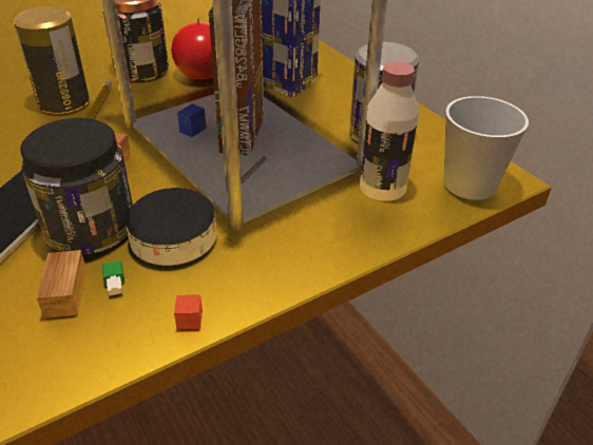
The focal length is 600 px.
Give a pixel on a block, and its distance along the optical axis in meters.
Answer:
[61, 284], 0.514 meters

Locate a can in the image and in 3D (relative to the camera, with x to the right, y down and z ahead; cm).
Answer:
(171, 226), at (-11.7, 0.3, 55.9)

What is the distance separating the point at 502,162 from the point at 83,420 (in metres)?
0.461

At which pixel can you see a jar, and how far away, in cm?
(77, 184), 52.1 cm

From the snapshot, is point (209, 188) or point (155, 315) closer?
point (155, 315)

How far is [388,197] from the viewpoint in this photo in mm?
648

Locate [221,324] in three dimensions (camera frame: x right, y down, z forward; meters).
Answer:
(-0.065, 0.087, 0.516)

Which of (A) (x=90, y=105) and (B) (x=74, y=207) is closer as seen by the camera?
(B) (x=74, y=207)

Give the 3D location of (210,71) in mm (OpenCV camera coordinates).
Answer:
(-120, -212, 829)

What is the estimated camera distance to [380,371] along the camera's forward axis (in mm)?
1610

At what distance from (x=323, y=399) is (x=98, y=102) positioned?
3.369 ft

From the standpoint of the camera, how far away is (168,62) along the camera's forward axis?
87.6 cm

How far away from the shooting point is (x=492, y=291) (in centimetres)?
122.6

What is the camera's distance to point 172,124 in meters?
0.752

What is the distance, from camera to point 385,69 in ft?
1.884

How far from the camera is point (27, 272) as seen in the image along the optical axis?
559 mm

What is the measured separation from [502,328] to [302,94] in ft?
2.318

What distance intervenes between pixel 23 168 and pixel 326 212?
295 mm

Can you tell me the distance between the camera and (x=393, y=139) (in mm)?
599
